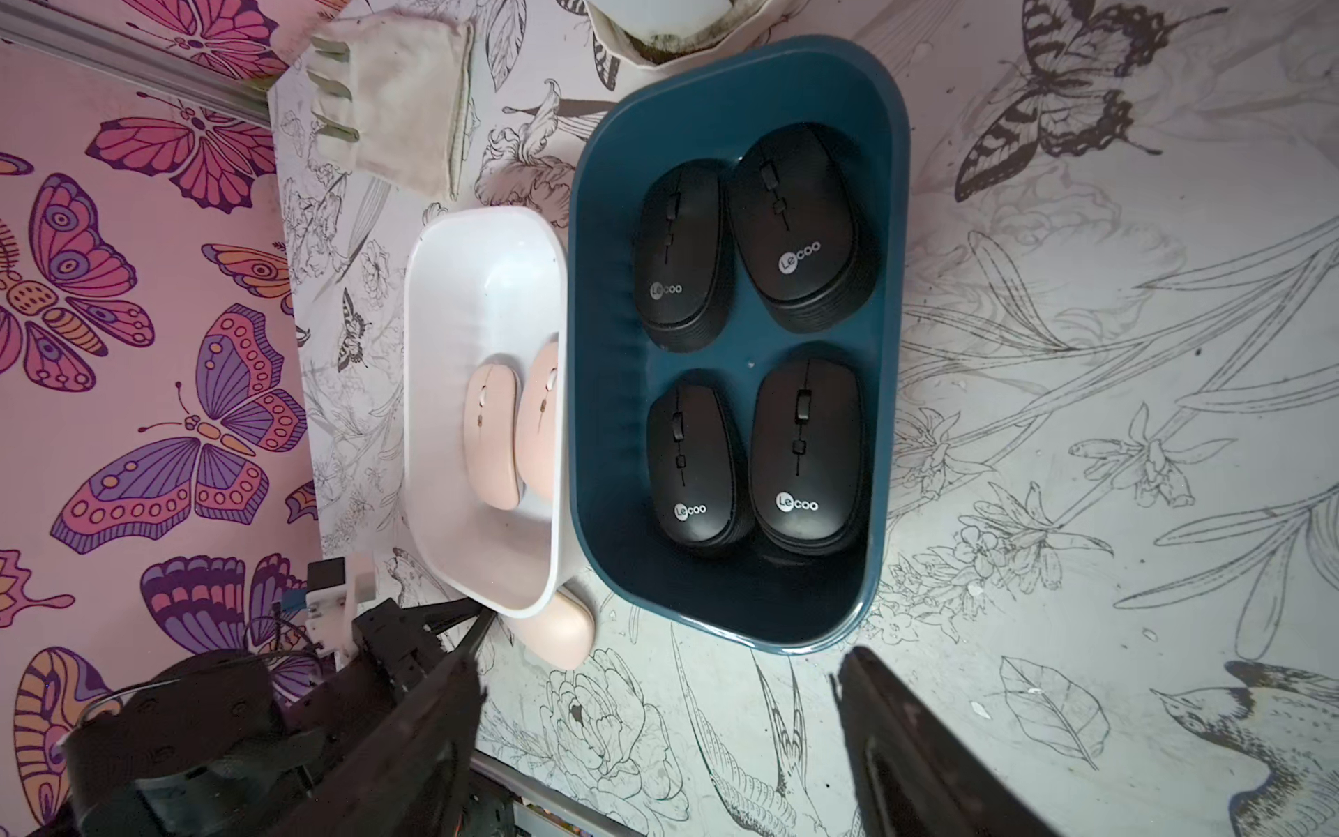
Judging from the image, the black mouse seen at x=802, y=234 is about ten centimetres long.
